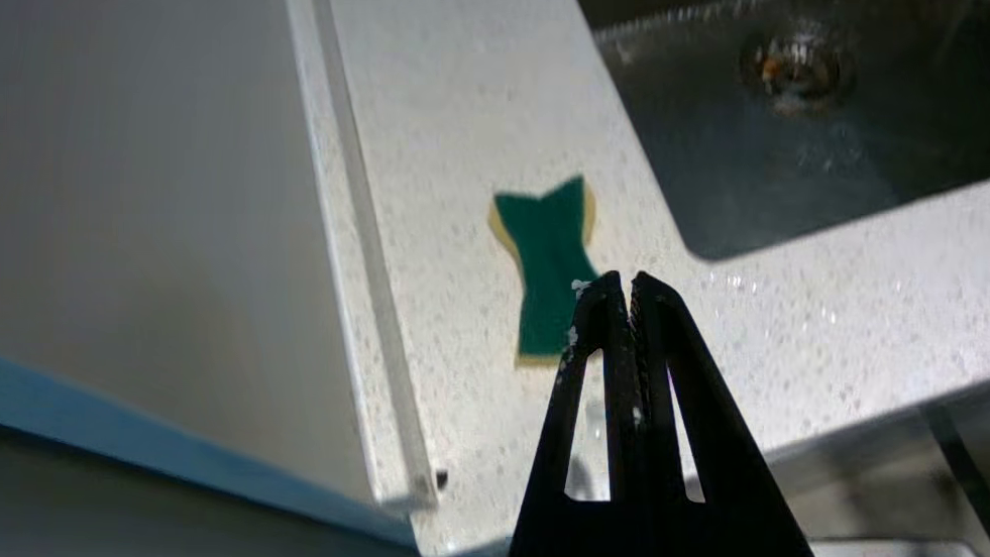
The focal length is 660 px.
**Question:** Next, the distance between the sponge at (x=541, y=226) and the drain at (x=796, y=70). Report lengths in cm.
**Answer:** 45.8 centimeters

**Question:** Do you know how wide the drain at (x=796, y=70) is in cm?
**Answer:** 11.5 centimeters

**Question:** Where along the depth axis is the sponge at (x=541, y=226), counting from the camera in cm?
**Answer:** 35.9 centimeters

